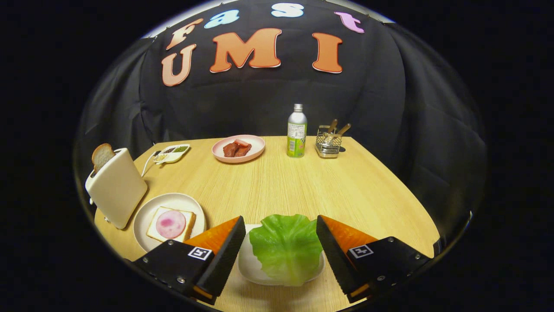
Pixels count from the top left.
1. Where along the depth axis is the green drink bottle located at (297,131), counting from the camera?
It's roughly 43.0 cm from the lens.
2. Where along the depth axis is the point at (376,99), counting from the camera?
It's roughly 56.2 cm from the lens.
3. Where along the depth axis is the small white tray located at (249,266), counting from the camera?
It's roughly 15.6 cm from the lens.
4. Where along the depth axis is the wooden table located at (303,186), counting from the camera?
It's roughly 35.2 cm from the lens.
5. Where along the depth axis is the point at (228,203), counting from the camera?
It's roughly 29.7 cm from the lens.
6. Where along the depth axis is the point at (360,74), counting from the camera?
It's roughly 51.0 cm from the lens.
